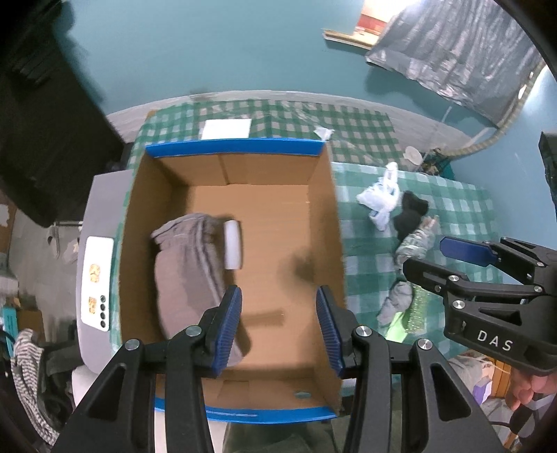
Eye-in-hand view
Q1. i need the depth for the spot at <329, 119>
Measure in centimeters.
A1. 78.4 centimeters

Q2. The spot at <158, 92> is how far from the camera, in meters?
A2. 0.668 meters

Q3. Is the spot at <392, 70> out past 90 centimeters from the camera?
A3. No

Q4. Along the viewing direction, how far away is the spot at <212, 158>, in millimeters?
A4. 250 millimeters

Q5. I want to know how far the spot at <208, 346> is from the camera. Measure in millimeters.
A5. 72 millimeters

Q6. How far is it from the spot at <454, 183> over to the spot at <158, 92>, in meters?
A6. 1.101 meters

